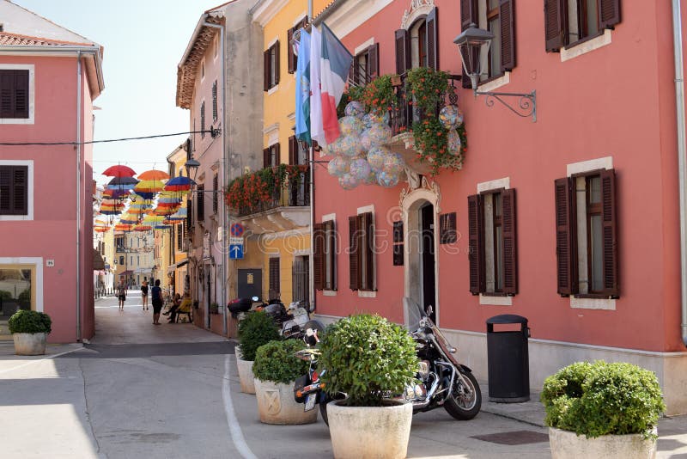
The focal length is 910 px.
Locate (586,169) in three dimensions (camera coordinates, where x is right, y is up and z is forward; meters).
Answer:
(3.25, 0.80, 12.19)

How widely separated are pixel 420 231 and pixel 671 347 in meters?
7.72

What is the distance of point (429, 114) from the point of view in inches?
606

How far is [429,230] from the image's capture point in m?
17.8

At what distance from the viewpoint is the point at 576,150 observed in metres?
12.4

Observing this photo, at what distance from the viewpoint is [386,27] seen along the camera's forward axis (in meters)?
19.0

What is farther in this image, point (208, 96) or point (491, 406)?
point (208, 96)

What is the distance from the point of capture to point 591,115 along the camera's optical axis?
12156 millimetres

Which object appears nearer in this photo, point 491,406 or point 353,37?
point 491,406

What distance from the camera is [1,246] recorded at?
1035 inches

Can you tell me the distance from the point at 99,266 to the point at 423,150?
80.3 ft

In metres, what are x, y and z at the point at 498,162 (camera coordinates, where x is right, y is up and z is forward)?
(2.49, 1.08, 14.62)

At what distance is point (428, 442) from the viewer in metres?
9.43

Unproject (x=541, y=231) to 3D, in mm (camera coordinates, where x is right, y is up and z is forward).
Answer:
(2898, -31, 13312)

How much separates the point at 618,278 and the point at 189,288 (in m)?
35.7

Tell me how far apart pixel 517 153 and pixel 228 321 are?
691 inches

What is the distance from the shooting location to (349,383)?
8.27 m

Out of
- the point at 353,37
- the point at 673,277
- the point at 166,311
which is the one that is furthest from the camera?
the point at 166,311

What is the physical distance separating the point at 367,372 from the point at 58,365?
13.4 metres

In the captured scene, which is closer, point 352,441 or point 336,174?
point 352,441

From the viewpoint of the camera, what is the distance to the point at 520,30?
45.4 feet

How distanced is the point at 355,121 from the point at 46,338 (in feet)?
40.3

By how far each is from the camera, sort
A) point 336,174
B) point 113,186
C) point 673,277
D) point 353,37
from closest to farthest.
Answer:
point 673,277 < point 336,174 < point 353,37 < point 113,186
